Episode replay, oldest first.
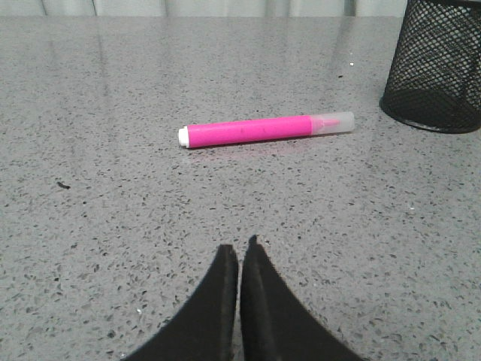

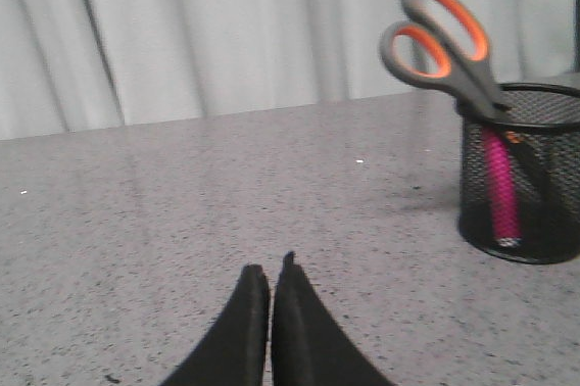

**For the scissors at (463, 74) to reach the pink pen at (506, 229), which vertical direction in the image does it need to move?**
down

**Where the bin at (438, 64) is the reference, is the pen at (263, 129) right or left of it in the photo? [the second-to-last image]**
left

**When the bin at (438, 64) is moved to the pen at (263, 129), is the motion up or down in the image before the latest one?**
down

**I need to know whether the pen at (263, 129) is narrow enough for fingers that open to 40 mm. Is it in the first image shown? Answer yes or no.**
yes

